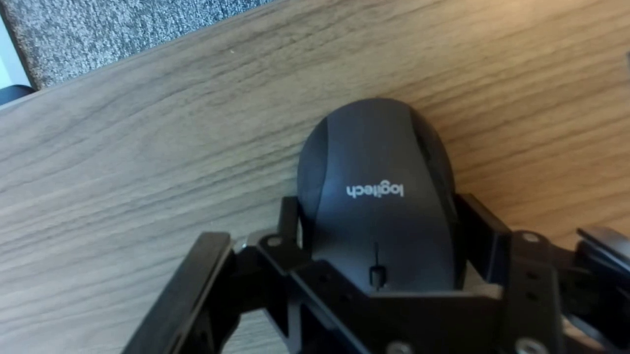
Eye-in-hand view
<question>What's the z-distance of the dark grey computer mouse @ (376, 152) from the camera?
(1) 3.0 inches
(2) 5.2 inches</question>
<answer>2</answer>
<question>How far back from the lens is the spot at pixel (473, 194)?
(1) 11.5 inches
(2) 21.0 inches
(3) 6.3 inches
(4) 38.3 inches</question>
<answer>3</answer>
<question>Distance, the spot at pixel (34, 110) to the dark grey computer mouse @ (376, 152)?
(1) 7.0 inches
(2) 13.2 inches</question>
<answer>1</answer>
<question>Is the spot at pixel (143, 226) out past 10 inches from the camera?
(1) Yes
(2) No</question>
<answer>2</answer>
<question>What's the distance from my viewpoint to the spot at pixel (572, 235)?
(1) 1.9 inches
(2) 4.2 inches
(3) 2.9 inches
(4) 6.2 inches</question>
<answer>4</answer>
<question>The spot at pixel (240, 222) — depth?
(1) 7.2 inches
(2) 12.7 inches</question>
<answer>1</answer>
